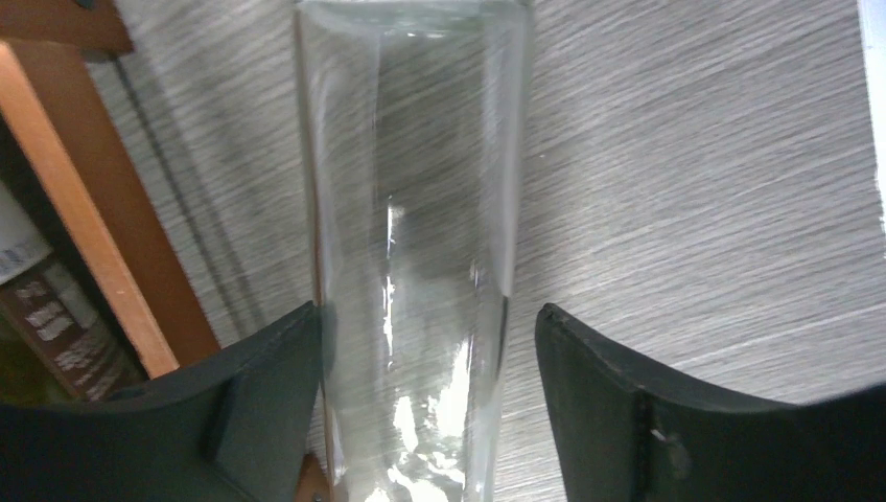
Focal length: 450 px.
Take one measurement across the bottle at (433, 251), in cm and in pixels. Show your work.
True size ≈ 7.3 cm
Edge pixels: (313, 251), (514, 251)
Size in the image = 514 - 313 = 201 px
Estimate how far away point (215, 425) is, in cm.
7.6
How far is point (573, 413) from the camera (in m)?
0.109
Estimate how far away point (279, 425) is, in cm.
10.6
